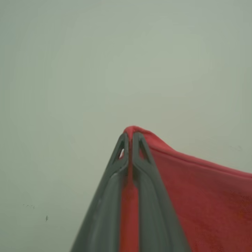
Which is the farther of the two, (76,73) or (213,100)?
(213,100)

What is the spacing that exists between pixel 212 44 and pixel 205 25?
0.064 meters

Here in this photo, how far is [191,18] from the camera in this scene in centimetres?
54.7

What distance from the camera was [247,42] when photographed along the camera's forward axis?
0.579 meters

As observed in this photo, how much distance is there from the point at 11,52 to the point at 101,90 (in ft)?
0.754

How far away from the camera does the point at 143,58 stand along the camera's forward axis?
0.492 m

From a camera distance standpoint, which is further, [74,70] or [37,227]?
[74,70]

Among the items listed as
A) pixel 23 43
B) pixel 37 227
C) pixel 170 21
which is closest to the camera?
pixel 37 227

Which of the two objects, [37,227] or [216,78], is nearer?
[37,227]

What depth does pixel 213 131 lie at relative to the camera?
0.570 meters

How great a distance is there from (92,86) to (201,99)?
1.140 ft

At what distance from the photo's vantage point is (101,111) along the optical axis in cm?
41.7

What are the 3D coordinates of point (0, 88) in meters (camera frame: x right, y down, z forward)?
(-0.279, -0.083, 0.380)

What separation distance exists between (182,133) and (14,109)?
460 mm

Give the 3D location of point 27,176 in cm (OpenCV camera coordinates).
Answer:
(-19.3, 9.8, 32.7)

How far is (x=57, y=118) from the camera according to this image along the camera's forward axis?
0.372 m

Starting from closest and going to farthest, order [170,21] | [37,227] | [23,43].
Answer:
[37,227], [23,43], [170,21]

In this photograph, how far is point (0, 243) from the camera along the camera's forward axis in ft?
1.005

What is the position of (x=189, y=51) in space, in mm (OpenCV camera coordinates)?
(195, -233, 533)

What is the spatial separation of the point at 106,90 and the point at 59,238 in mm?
352

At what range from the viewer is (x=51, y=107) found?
0.381 metres

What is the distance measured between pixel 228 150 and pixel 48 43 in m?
0.643

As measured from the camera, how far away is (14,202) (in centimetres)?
31.9
